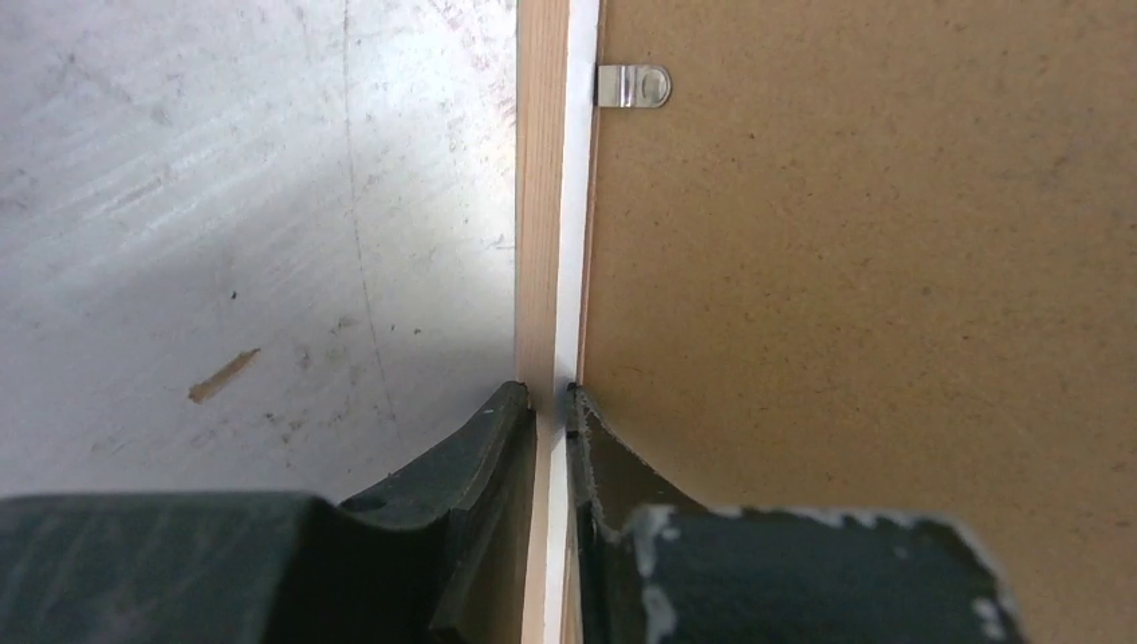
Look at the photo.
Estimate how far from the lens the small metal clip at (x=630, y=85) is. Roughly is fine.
Its depth is about 13 cm.
